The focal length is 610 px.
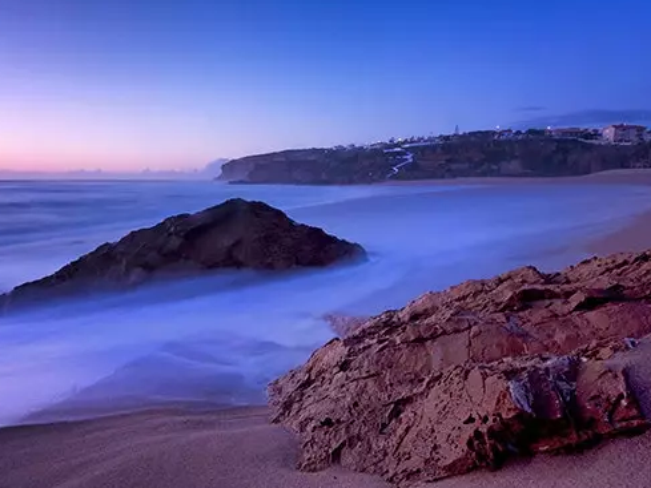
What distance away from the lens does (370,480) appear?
8.42 feet

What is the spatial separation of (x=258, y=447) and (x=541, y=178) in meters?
45.5

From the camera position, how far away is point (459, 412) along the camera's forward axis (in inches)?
101

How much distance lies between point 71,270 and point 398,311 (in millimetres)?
6090

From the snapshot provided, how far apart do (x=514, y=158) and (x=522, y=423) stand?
186 feet

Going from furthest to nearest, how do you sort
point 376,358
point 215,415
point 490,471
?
1. point 215,415
2. point 376,358
3. point 490,471

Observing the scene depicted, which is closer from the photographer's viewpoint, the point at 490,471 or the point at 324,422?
the point at 490,471

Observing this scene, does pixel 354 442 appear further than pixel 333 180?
No

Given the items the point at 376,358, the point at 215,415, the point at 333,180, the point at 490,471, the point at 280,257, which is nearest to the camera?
the point at 490,471

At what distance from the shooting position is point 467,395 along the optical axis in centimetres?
262

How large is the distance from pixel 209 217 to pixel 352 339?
234 inches

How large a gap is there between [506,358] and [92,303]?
21.6 feet

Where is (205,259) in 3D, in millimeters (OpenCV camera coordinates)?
(-1836, 245, 9185)

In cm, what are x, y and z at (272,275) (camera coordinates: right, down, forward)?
(-81, 49, 919)

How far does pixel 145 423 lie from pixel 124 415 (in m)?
0.48

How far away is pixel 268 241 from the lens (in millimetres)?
9537

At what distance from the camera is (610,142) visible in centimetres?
6654

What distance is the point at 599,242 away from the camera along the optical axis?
1146 centimetres

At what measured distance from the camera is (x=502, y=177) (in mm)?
50638

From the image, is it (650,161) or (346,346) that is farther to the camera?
(650,161)

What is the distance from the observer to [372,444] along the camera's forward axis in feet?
9.15

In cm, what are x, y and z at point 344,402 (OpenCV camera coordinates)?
(10, 84, 320)

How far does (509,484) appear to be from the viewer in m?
2.24
